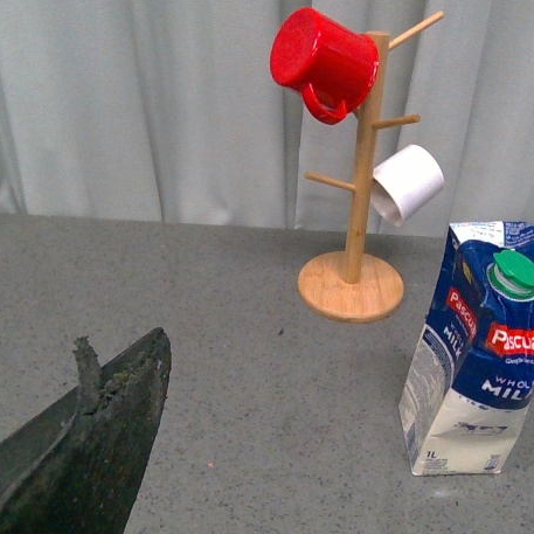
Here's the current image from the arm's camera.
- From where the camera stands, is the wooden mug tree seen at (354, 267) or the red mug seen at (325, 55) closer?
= red mug
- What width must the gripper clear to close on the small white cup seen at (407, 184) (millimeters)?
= 87
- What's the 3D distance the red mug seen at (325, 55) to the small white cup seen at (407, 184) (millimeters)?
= 174
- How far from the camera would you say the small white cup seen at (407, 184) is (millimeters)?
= 497
